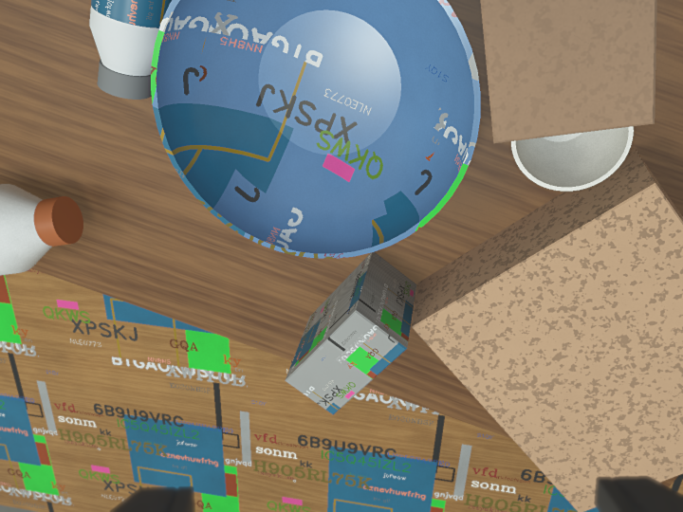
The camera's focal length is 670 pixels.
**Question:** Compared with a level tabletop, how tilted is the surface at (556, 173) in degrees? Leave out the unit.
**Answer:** 82

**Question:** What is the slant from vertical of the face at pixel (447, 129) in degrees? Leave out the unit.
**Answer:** 40

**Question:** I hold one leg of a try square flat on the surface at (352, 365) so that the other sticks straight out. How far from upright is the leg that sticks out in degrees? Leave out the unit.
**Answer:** 0

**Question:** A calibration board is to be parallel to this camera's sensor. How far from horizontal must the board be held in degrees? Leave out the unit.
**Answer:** 30

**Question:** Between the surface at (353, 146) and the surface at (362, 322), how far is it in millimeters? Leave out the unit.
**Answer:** 102

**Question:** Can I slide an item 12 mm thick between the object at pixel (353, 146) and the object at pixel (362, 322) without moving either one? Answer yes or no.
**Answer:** yes

